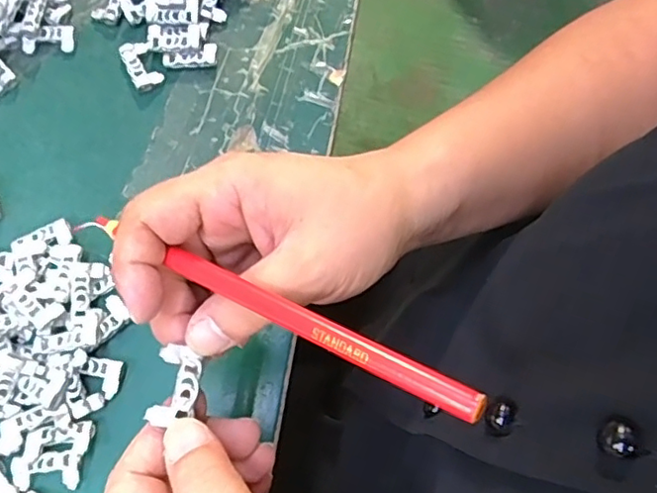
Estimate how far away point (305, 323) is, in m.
0.199
